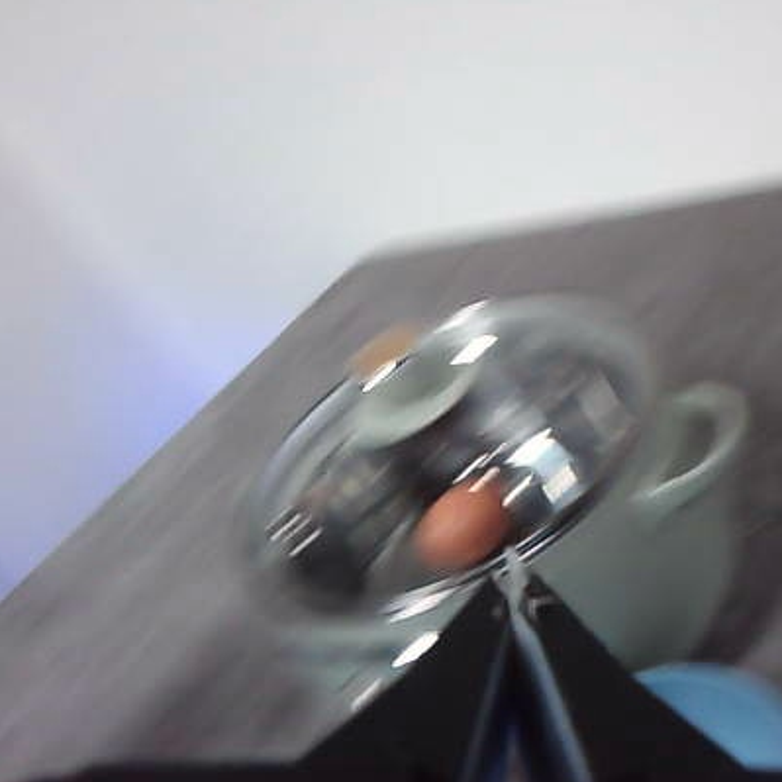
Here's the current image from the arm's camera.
Operator: Which is nearer to the fingertips of the gripper, the brown egg seen at (463, 526) or the lid?
[a] the lid
[b] the brown egg
Robot: b
